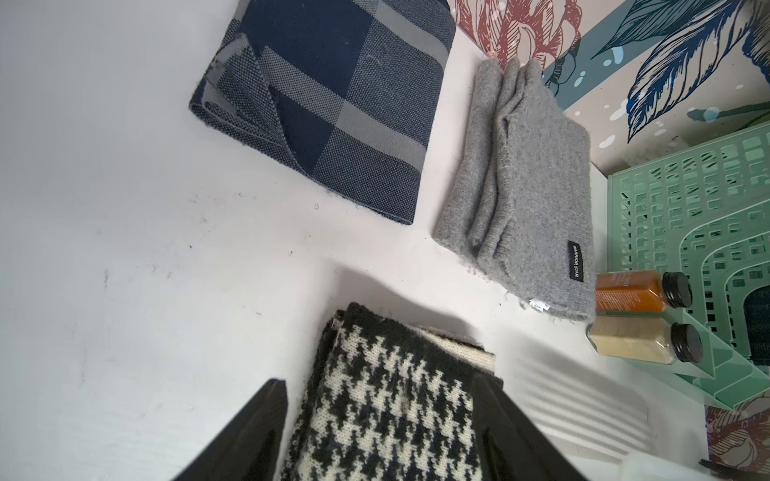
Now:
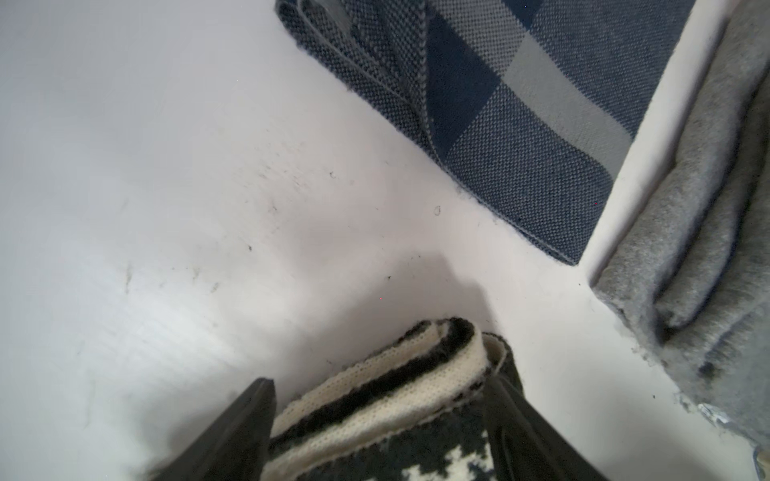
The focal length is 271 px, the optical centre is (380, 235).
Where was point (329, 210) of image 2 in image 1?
[242, 216]
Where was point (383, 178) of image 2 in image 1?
[275, 192]
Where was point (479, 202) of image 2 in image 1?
[343, 197]
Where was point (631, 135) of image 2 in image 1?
[422, 144]
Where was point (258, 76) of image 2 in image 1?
[182, 144]
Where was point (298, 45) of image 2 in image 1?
[207, 124]
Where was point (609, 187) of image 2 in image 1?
[417, 174]
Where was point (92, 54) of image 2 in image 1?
[71, 146]
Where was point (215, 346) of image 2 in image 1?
[174, 314]
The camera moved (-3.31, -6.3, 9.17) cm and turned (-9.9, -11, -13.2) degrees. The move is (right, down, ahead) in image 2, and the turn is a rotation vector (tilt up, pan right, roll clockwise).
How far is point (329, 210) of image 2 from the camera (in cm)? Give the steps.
In image 1: (242, 216)
Lens distortion: small
Corrected for the turn = (242, 216) rotated by (9.9, 11, 13.2) degrees = (311, 147)
Shift in y = 147 - 210 = -63 px
Pixels from centre = 147 - 235 = -88 px
Depth = (focal length * move down - pixels from centre * move ahead) / shift = (271 * (-6.3) - (-88) * 9.17) / (-63) = (-1707.3 - (-806.96)) / (-63) = -900.34 / (-63) = 14.3 cm
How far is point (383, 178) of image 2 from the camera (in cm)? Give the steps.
In image 1: (275, 192)
Lens distortion: small
Corrected for the turn = (275, 192) rotated by (9.9, 11, 13.2) degrees = (345, 129)
Shift in y = 129 - 178 = -49 px
Pixels from centre = 129 - 235 = -106 px
Depth = (focal length * move down - pixels from centre * move ahead) / shift = (271 * (-6.3) - (-106) * 9.17) / (-49) = (-1707.3 - (-972.02)) / (-49) = -735.28 / (-49) = 15.0 cm
